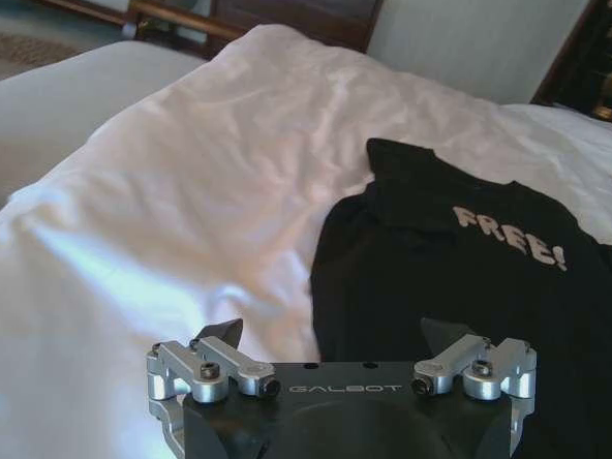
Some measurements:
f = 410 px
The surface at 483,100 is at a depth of 1547 millimetres.
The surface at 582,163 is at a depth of 1028 millimetres.
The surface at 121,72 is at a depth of 1186 millimetres.
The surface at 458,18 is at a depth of 3157 millimetres.
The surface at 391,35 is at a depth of 3251 millimetres.
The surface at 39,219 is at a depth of 299 millimetres.
